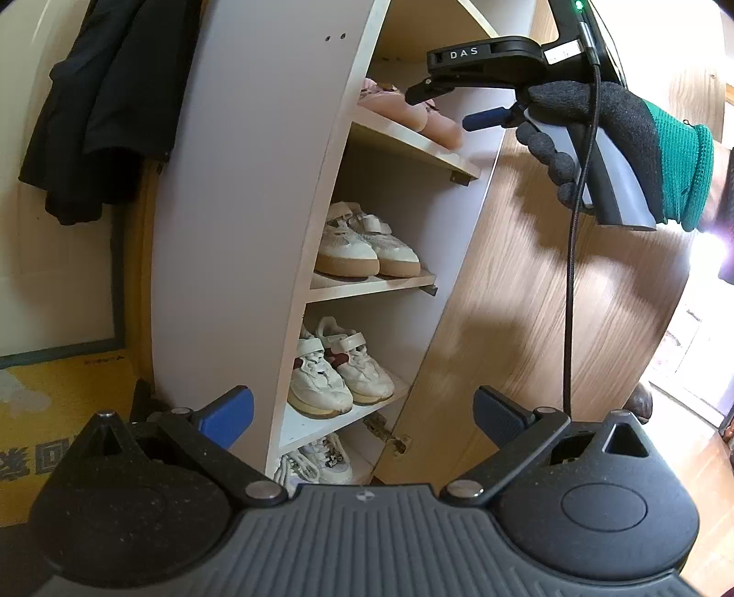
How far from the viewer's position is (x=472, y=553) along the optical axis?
0.137 ft

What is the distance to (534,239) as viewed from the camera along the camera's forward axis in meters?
0.386

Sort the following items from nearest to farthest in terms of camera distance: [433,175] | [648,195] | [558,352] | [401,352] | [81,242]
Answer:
[648,195], [558,352], [433,175], [401,352], [81,242]

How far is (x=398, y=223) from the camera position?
20.26 inches

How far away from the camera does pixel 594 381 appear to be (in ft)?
1.176

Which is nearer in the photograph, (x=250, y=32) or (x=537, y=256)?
(x=250, y=32)

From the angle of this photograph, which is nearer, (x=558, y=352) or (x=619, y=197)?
(x=619, y=197)

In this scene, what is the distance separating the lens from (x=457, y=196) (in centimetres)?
44.6

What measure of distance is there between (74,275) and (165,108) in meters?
0.534

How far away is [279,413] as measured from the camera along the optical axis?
32.0 cm

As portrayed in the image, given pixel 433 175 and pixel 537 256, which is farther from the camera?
pixel 433 175

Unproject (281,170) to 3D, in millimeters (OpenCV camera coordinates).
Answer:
(-67, -109, 258)

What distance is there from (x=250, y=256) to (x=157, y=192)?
380mm

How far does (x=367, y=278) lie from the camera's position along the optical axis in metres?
0.388

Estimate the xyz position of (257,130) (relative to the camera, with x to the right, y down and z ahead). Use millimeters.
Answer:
(-99, -162, 278)

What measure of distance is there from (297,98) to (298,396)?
334 mm

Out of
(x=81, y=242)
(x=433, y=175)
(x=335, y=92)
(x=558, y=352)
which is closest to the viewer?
(x=335, y=92)

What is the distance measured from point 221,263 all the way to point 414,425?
39.5 centimetres

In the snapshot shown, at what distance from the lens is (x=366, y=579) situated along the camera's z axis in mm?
38

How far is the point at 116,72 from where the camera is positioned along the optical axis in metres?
0.285

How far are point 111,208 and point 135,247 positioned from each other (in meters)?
0.186

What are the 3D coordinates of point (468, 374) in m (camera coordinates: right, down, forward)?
(0.150, 0.099, 0.472)

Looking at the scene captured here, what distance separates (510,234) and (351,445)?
489mm
